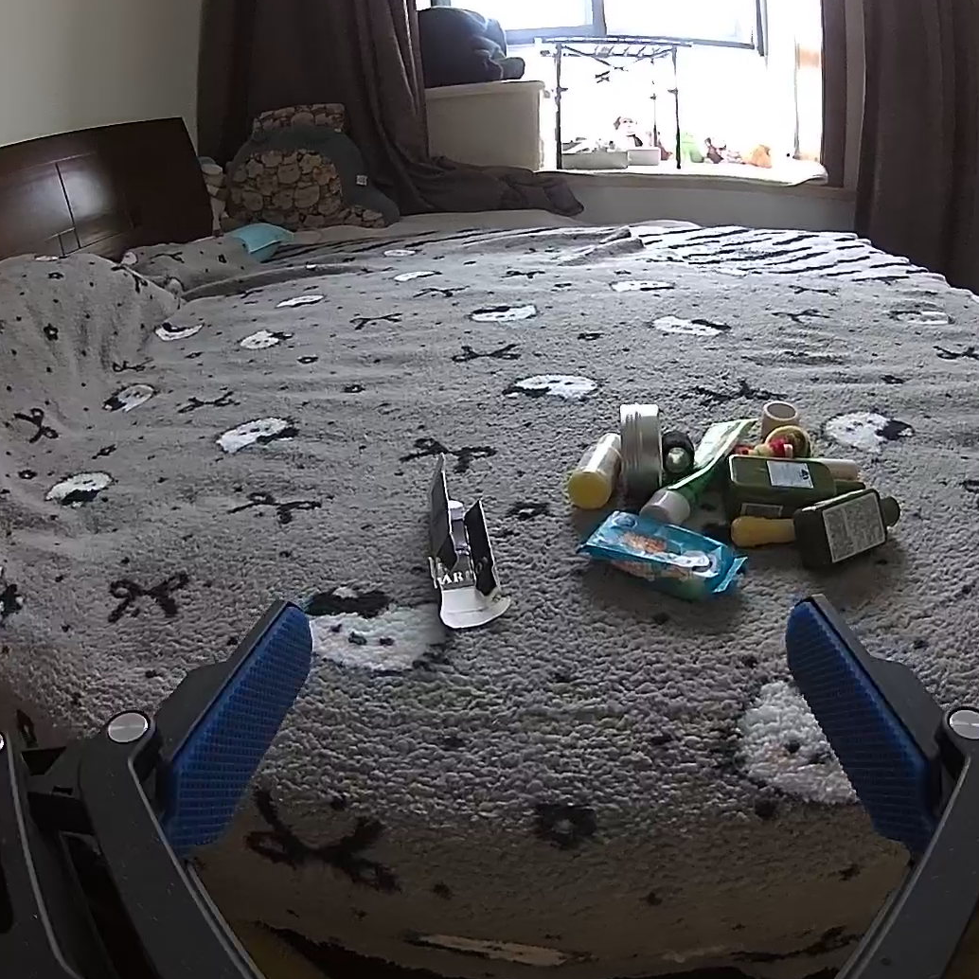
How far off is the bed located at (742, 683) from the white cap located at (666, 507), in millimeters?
133 millimeters

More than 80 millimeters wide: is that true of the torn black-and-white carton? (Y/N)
N

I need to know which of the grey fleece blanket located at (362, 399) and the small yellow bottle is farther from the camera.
The grey fleece blanket

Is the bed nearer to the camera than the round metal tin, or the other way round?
The bed

